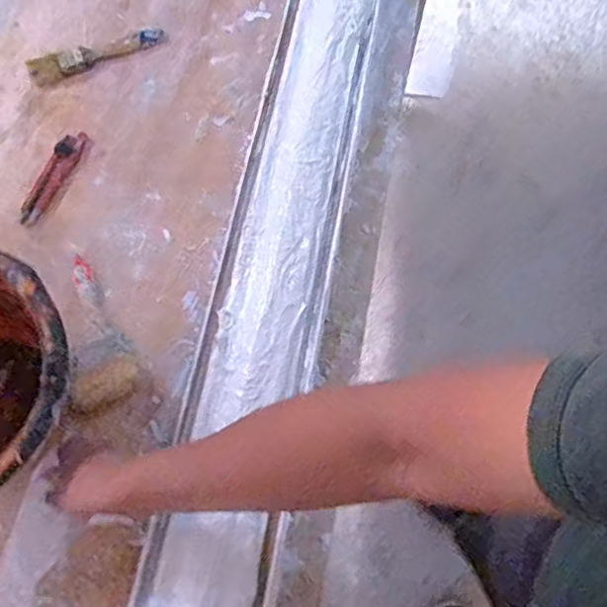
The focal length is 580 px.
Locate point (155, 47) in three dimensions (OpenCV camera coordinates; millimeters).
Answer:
(-215, -373, 840)

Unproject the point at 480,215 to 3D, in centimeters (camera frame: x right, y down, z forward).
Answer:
(51.0, -25.4, 165.5)

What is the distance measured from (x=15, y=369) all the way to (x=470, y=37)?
170.9 centimetres

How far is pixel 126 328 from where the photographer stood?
26.73 inches

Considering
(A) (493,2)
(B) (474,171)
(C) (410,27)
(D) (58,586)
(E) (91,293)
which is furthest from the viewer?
(A) (493,2)

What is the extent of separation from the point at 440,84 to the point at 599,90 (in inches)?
21.01

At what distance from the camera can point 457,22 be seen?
1855 millimetres

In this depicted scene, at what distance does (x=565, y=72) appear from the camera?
6.079ft

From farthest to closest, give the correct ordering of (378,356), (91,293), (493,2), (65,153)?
(493,2)
(378,356)
(65,153)
(91,293)

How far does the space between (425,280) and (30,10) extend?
1080 millimetres

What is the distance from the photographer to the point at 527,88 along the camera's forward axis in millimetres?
1799

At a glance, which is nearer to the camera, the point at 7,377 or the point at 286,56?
the point at 7,377

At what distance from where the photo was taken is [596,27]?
1.928 meters

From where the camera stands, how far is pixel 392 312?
1523 mm

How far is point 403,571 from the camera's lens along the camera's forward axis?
1364 millimetres

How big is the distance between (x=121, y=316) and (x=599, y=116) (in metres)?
1.698

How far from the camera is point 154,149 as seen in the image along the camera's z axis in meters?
0.777

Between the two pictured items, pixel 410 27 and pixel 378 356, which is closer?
pixel 410 27

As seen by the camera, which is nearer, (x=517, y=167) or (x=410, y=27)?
(x=410, y=27)

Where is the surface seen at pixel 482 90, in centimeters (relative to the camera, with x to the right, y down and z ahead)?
(55.4, -65.8, 177.8)

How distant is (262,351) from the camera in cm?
61.5

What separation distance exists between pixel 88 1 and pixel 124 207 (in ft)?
1.202

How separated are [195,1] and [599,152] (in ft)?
4.443
